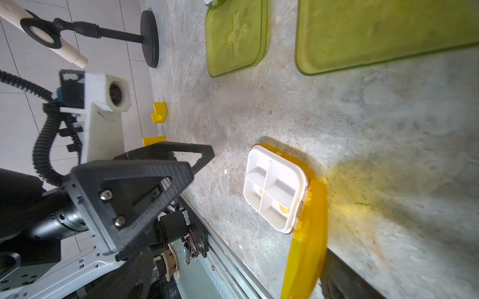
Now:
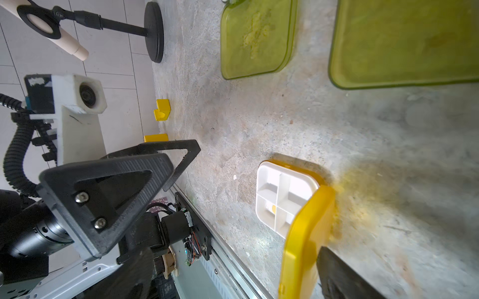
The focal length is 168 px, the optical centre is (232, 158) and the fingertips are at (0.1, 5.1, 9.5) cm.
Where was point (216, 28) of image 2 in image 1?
[203, 30]
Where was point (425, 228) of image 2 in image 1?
[387, 200]
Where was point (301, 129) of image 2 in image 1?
[279, 118]
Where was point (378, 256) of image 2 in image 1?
[351, 232]
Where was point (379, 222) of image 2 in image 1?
[350, 199]
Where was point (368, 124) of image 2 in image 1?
[333, 107]
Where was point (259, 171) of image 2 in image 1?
[249, 157]
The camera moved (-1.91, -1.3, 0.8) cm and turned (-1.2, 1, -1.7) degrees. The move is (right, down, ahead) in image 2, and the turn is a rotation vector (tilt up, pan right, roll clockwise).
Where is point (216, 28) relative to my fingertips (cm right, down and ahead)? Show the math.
Match in image 1: (203, 30)
Lens distortion: small
Corrected for the turn = (203, 30) rotated by (1.2, -1, 1.7) degrees = (203, 23)
Parallax in x = 203 - 216 = -13 px
Pixels from centre = 203 - 232 = -29 px
Depth = (focal length · move right - pixels from centre · move ahead) / parallax = (168 · (-1.91) - (-29) · 0.8) / (-13) = (-320.88 - (-23.2)) / (-13) = -297.68 / (-13) = 22.9 cm
Right of the camera ≈ -2.0 cm
Down from the camera ≈ -16.5 cm
From the fingertips = (right, down, depth) - fingertips = (-2.0, -16.5, 22.9) - (0.1, 5.1, 9.5) = (-2.1, -21.6, 13.4) cm
Between the fingers? no
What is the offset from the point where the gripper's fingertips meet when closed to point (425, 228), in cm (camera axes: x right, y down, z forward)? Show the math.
Match in image 1: (387, 200)
Lens distortion: small
Corrected for the turn = (387, 200) rotated by (1.2, -1, 1.7) degrees = (380, 200)
Parallax in x = 380 - 425 = -45 px
Pixels from centre = 380 - 232 = 148 px
Depth = (focal length · move right - pixels from centre · move ahead) / parallax = (168 · (-1.91) - 148 · 0.8) / (-45) = (-320.88 - 118.4) / (-45) = -439.28 / (-45) = 9.8 cm
Right of the camera ≈ 11.3 cm
Down from the camera ≈ 3.8 cm
From the fingertips = (right, down, depth) - fingertips = (11.3, 3.8, 9.8) - (0.1, 5.1, 9.5) = (11.2, -1.3, 0.3) cm
Between the fingers? no
